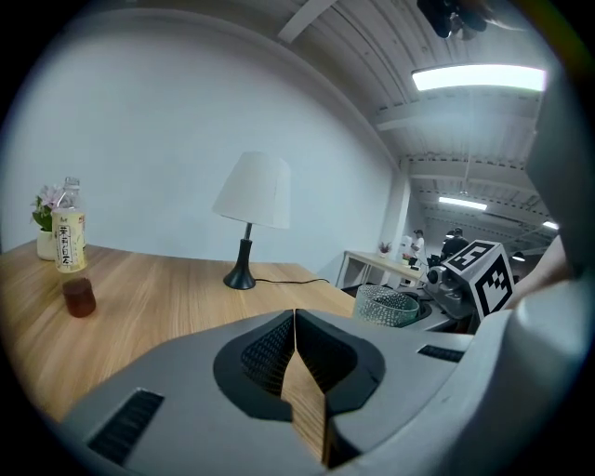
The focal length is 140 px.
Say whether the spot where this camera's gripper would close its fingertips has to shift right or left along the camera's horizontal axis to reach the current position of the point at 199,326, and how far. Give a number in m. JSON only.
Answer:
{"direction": "left", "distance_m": 0.198}

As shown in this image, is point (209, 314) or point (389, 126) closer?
point (209, 314)

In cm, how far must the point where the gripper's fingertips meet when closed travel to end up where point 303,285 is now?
42.3

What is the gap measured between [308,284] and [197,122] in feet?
4.207

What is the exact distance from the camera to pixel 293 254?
1446mm

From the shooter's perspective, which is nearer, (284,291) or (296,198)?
(284,291)

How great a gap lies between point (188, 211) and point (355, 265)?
2365 millimetres

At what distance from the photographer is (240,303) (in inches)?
12.72

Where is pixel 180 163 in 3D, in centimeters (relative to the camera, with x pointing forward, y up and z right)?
(74.2, 50.4, -81.3)

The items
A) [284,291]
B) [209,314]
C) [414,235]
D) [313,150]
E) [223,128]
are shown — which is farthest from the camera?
[414,235]

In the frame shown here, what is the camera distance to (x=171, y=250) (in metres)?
0.836

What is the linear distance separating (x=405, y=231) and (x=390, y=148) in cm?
246.3

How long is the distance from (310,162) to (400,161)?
2.427 metres

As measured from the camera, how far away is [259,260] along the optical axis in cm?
125.3

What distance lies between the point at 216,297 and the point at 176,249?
88.4 cm

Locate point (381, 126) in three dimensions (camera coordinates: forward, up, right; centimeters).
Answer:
(150.8, 154.8, 120.9)

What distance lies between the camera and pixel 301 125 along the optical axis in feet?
3.722

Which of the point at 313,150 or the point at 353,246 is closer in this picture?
the point at 313,150

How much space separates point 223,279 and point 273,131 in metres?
1.202

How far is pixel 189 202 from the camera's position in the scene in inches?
33.29

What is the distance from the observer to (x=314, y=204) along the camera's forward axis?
1445mm

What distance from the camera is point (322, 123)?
48.61 inches

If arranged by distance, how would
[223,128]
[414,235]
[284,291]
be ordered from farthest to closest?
1. [414,235]
2. [223,128]
3. [284,291]

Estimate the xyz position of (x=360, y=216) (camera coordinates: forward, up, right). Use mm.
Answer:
(1952, 280, 939)

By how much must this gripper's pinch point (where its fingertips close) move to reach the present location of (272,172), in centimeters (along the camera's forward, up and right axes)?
(18.6, 19.5, -6.2)

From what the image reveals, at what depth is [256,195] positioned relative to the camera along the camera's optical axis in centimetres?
28.2

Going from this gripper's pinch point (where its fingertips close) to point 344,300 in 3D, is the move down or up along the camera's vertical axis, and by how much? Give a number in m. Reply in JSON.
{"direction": "down", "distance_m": 0.176}
